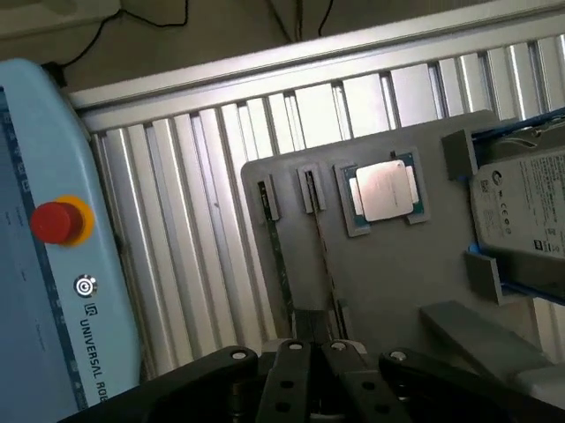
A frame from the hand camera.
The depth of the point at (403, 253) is 277 mm.
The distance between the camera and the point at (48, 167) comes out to 247 mm.
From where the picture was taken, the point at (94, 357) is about 255 mm away.
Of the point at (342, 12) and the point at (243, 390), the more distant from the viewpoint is the point at (342, 12).
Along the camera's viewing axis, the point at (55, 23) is 1111 mm out.
